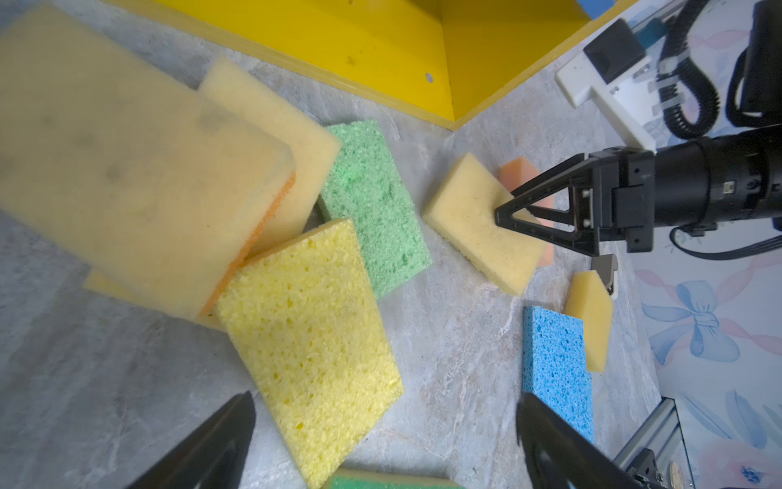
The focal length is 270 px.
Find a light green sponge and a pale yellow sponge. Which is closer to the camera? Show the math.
Light green sponge: pixel (365, 194), depth ≈ 19.6 cm
Pale yellow sponge: pixel (297, 306), depth ≈ 13.8 cm
Comparison: 13.8 < 19.6
Answer: pale yellow sponge
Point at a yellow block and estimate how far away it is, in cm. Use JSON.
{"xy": [139, 175], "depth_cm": 10.7}
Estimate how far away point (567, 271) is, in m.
0.393
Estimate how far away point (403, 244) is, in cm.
20.7
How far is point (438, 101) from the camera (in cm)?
26.8
